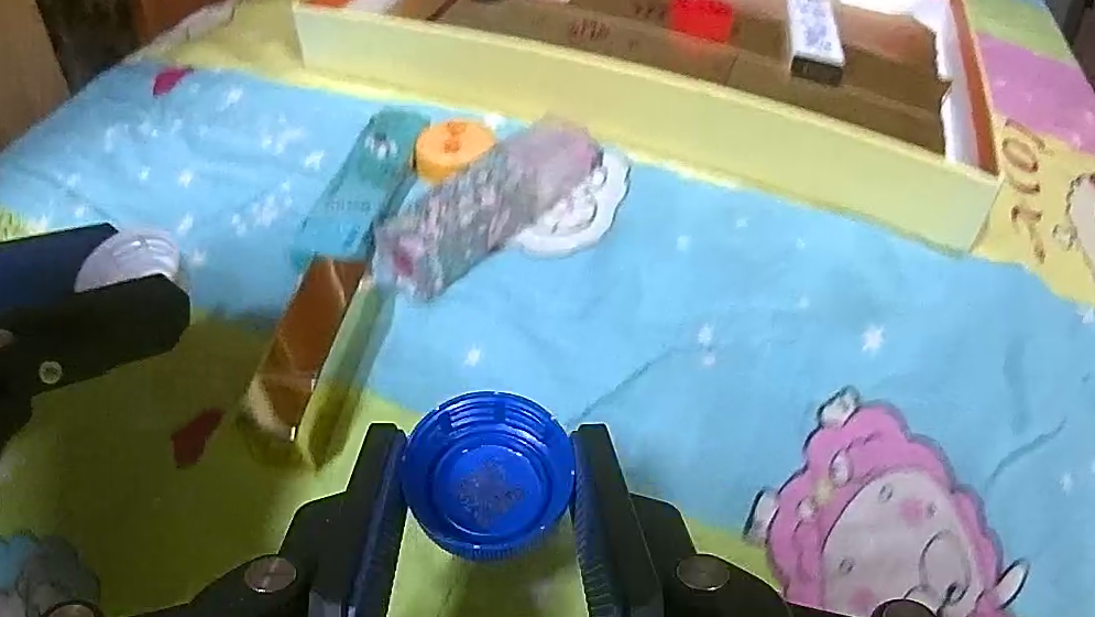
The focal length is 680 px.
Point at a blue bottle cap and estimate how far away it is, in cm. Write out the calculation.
Location: (490, 465)
Edge pixels: (419, 522), (557, 423)
Size in pixels = sqrt((557 - 419)^2 + (522 - 423)^2) = 170 px
Real size: about 2.9 cm
Depth = focal length * real size / size in pixels = 680 * 2.9 / 170 = 11.6 cm
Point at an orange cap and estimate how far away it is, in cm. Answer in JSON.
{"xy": [447, 147], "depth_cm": 23.9}
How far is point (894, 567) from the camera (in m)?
0.13
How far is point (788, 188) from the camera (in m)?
0.22
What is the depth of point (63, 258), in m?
0.15
